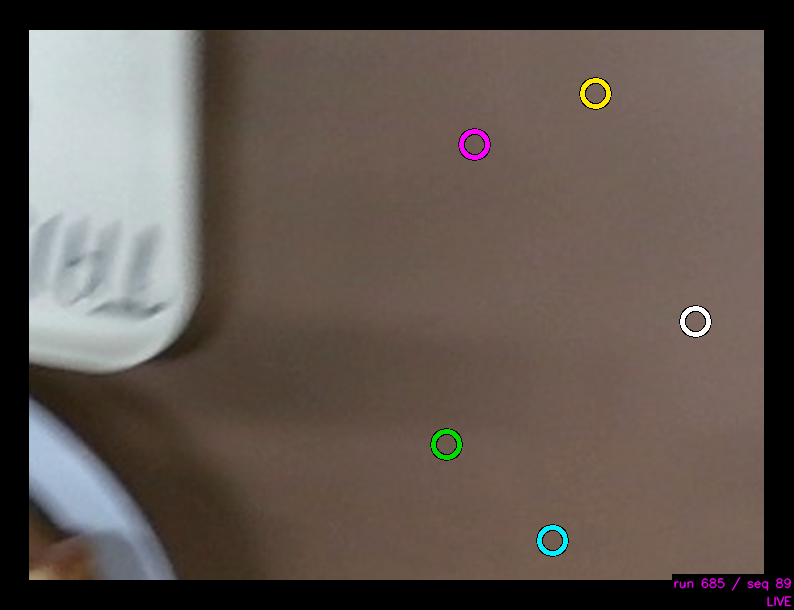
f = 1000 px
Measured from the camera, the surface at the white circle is 294 mm away.
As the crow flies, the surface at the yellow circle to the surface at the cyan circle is 144 mm.
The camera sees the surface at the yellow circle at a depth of 281 mm.
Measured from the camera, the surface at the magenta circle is 292 mm away.
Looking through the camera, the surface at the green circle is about 325 mm away.
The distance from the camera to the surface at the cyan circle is 327 mm.
